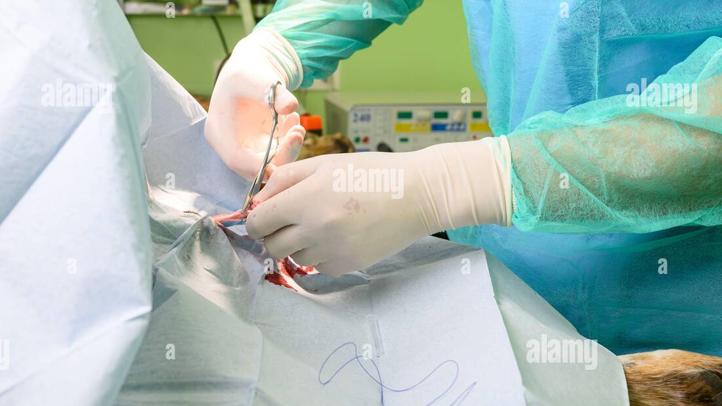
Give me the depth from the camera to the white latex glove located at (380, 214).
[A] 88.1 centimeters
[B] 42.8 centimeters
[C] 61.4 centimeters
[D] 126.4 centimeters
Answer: A
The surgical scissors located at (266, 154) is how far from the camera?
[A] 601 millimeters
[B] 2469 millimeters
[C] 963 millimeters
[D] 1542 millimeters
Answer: C
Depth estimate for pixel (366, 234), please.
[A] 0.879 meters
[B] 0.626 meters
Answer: A
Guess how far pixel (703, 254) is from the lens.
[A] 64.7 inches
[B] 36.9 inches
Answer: B
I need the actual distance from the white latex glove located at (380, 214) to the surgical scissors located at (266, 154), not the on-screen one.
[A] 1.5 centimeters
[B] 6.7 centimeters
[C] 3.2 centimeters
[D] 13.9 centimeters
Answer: D
